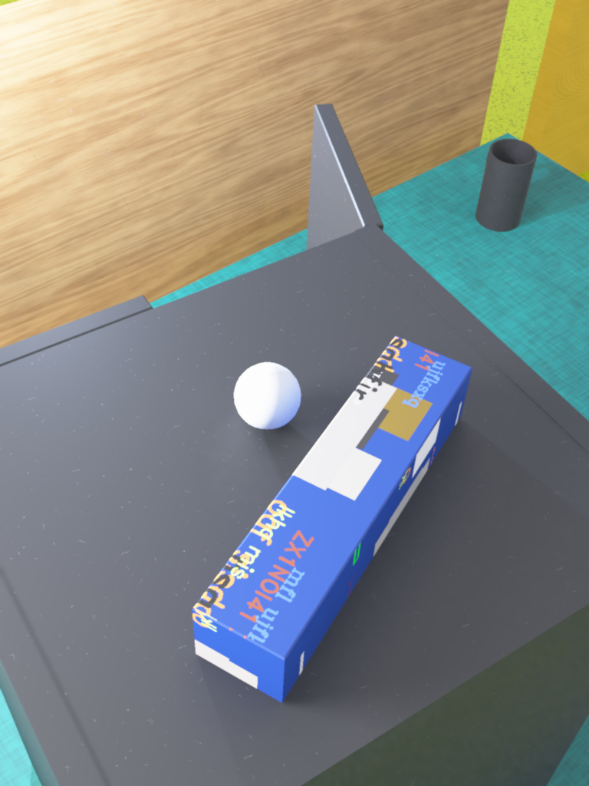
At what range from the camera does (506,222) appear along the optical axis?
1421mm

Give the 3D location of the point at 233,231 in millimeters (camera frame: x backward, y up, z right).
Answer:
(-1417, 235, -89)

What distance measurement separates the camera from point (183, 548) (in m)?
0.473

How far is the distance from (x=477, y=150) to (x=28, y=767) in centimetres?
114.3

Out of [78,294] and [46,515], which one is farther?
[78,294]

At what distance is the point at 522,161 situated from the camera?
1.408 m

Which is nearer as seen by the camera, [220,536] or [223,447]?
[220,536]

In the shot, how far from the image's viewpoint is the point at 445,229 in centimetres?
143.3

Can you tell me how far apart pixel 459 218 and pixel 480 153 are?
180mm

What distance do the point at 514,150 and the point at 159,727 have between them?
1169 millimetres

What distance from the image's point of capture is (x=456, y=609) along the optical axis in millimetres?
455

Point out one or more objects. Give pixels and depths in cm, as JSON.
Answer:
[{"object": "mug", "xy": [505, 184], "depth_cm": 137.4}, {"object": "box", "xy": [329, 520], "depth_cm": 43.8}]

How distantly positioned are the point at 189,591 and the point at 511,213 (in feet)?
3.545

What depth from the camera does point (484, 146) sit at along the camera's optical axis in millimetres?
1585

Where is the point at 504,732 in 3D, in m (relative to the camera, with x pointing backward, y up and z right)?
(-0.538, -0.188, 0.116)

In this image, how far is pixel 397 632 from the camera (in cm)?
44.6

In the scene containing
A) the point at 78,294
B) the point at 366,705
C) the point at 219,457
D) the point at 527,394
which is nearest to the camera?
the point at 366,705

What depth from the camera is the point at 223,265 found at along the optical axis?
1449mm
